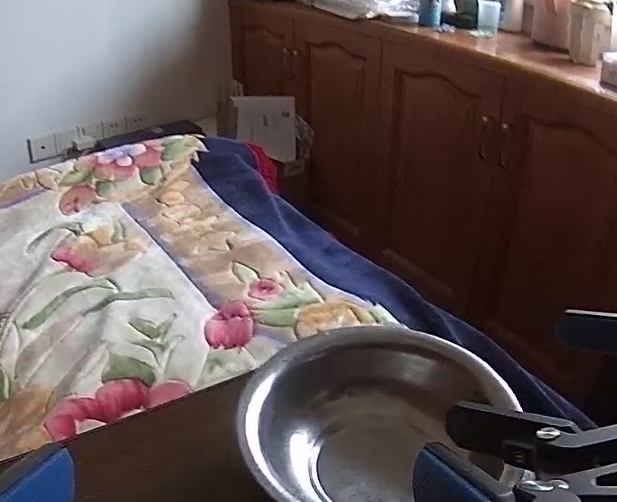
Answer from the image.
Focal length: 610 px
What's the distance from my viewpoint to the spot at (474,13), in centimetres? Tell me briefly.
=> The camera is 146 cm from the spot at (474,13).
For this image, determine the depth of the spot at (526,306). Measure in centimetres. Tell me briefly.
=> Its depth is about 132 cm.
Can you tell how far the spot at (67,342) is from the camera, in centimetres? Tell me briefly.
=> The spot at (67,342) sits about 75 cm away.
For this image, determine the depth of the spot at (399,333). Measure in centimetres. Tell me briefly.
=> I'd estimate 31 cm.
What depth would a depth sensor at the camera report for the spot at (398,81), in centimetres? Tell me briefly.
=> Maybe 147 cm.
